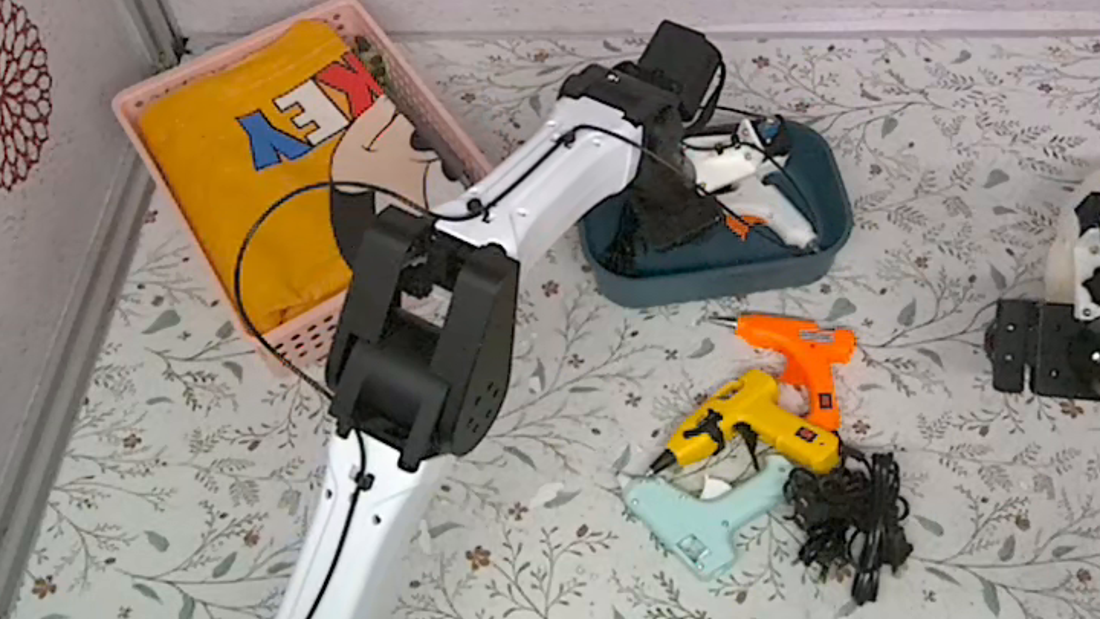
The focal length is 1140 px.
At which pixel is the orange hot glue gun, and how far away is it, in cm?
(810, 352), 97.9 cm
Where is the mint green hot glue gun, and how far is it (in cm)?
(700, 529), 87.8 cm
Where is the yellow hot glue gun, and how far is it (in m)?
(749, 405), 0.940 m
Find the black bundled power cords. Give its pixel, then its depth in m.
(851, 518), 0.874 m
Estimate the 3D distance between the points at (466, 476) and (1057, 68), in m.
0.75
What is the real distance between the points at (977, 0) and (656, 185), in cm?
54.5
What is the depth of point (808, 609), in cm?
85.9
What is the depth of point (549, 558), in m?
0.89
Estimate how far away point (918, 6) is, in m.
1.28
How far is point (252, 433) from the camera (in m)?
0.95
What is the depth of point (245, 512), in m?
0.91
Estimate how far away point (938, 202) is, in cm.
110.7
